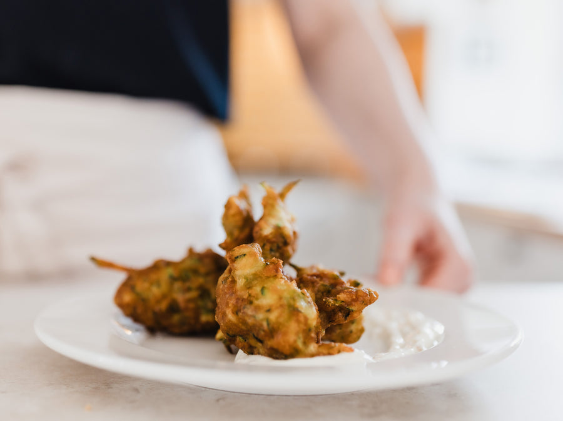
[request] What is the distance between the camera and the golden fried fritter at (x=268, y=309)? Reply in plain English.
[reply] The depth is 18.2in.
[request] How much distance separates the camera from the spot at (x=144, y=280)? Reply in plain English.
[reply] It's 22.9in away.
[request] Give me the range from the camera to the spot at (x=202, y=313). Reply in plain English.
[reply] Roughly 22.5in.
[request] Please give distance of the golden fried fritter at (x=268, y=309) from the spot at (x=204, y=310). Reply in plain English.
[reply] I'd say 4.7in.
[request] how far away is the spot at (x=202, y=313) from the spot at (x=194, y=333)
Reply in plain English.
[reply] Straight line: 1.1in.
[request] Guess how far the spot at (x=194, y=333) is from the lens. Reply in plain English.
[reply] Looks like 23.3in.
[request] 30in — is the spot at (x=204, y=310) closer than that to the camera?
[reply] yes
